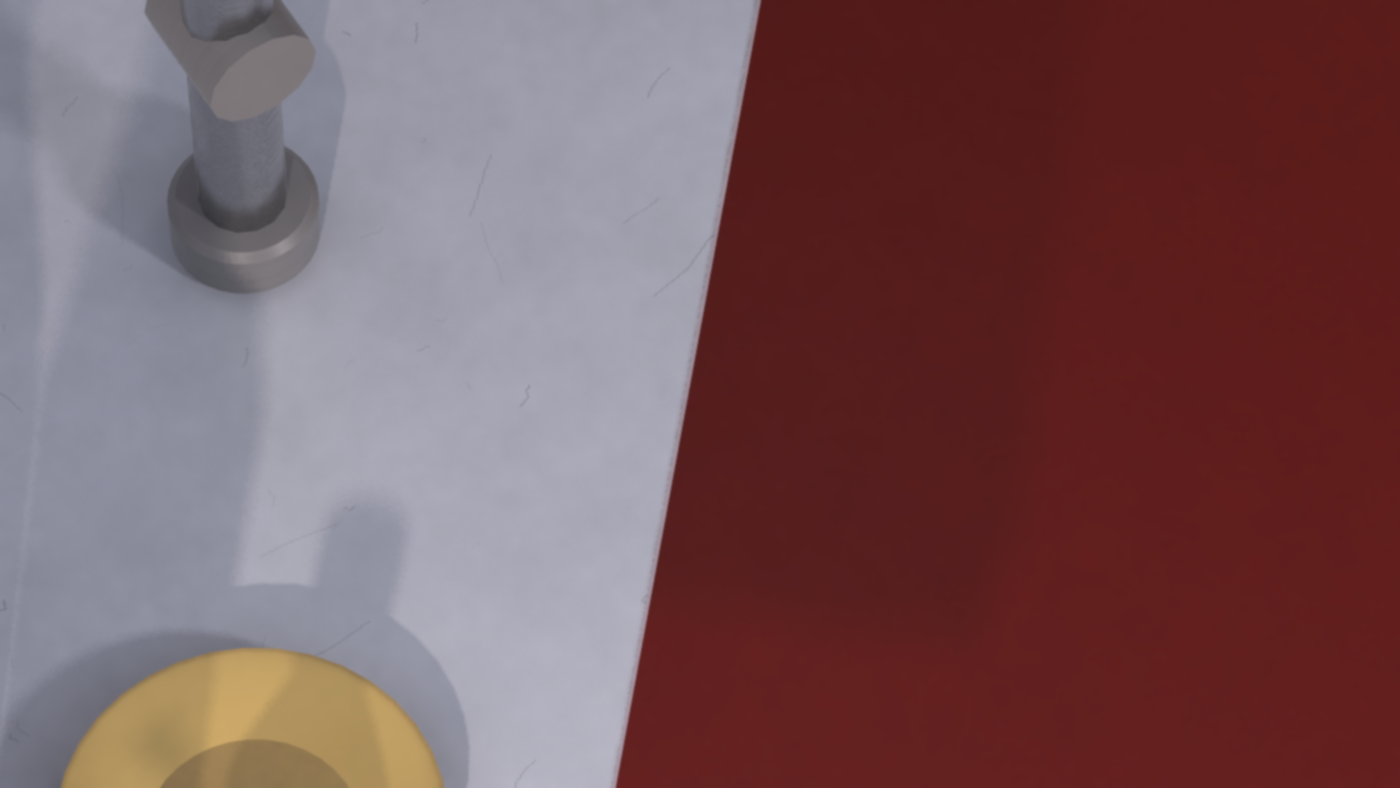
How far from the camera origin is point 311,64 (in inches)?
96.89

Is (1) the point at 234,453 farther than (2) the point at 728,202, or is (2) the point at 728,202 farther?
(2) the point at 728,202

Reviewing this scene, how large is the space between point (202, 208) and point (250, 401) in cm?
9.6

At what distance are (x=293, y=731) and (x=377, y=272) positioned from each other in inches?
9.99

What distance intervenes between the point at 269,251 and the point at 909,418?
3.324 ft

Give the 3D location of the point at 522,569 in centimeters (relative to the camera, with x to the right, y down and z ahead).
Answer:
(-8.3, 8.2, 252.0)

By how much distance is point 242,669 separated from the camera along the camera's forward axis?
246.8 centimetres

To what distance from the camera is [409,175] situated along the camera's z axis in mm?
2629

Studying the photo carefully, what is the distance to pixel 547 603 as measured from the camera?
98.86 inches

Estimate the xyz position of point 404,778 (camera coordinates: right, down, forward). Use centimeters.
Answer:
(-13.4, 17.5, 244.6)

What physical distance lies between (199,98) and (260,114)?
30mm

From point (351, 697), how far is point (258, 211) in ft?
0.816

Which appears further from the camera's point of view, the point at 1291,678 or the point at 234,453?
the point at 1291,678

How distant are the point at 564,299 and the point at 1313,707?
38.18 inches

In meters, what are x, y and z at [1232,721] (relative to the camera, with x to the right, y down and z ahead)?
(0.338, 0.208, 3.409)

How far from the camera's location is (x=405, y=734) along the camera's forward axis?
8.046 ft

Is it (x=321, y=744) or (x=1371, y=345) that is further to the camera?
(x=1371, y=345)

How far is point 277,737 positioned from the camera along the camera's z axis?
8.091ft

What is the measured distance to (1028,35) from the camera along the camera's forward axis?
3.670m

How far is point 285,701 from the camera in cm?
246.8

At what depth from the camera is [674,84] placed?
2.660 meters
